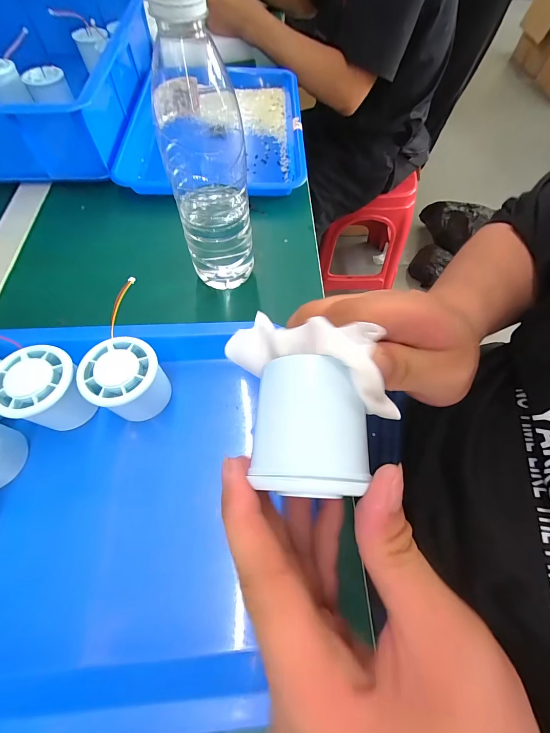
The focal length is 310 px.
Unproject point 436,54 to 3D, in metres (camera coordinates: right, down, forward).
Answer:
(0.327, -0.634, 0.600)

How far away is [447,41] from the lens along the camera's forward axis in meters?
0.597

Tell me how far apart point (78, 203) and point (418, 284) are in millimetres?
1196

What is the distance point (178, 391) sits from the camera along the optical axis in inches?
11.31

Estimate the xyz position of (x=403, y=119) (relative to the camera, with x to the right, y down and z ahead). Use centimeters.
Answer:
(27.6, -53.5, 64.5)

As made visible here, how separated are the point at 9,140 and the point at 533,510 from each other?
25.05 inches

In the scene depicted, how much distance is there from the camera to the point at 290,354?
14.0 centimetres

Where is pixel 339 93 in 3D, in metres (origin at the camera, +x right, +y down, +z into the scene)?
(0.120, -0.510, 0.561)

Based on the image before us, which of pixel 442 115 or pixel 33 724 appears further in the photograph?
pixel 442 115

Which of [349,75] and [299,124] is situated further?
[349,75]

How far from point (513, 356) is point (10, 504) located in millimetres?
438

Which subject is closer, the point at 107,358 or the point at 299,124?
the point at 107,358

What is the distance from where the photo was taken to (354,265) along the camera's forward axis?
4.560 ft

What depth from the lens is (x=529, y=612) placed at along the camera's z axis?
213 millimetres

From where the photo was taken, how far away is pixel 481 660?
10.4cm

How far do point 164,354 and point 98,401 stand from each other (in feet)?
0.229

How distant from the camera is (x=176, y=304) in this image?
346 millimetres

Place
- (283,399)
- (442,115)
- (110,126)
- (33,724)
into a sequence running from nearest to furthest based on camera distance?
(283,399)
(33,724)
(110,126)
(442,115)

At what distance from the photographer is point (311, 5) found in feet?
2.332

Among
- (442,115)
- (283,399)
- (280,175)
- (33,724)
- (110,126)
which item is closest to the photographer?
(283,399)

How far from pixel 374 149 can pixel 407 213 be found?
0.954 feet

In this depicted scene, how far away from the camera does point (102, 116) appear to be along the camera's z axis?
465 millimetres
